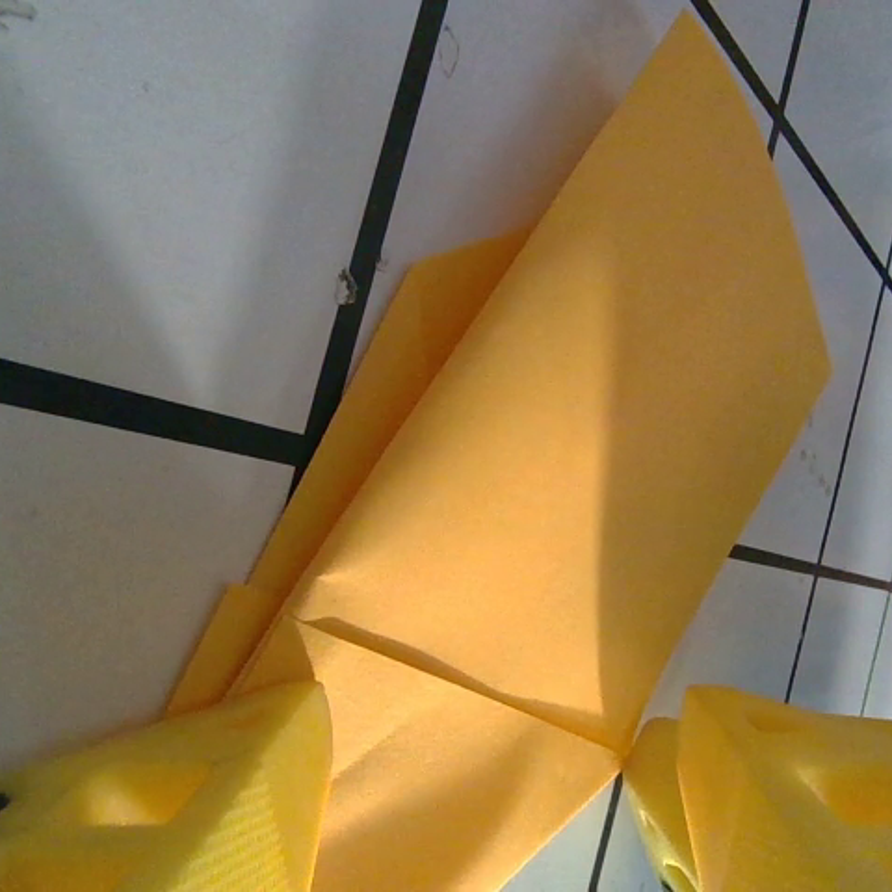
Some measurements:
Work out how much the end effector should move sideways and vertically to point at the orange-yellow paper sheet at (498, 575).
0.0 centimetres to the left, 0.4 centimetres up.
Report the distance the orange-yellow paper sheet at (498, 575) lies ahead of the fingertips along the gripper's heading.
About 2.5 centimetres.
